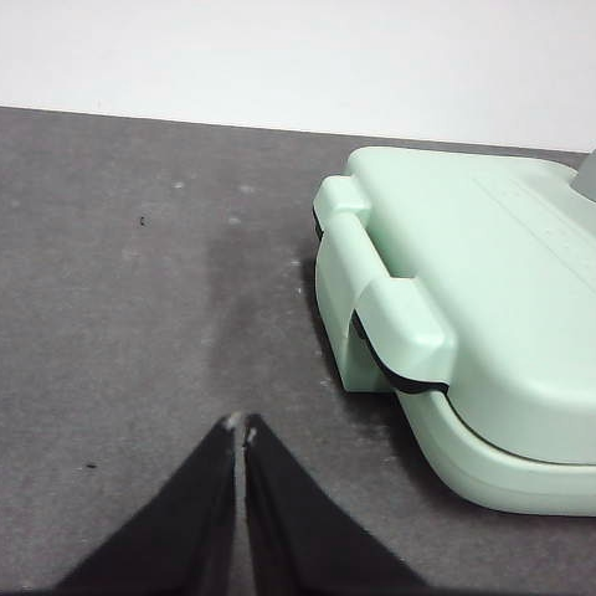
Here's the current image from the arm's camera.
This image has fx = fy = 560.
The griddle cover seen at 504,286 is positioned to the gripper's right.
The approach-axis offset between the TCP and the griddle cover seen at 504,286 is 4.9 inches.
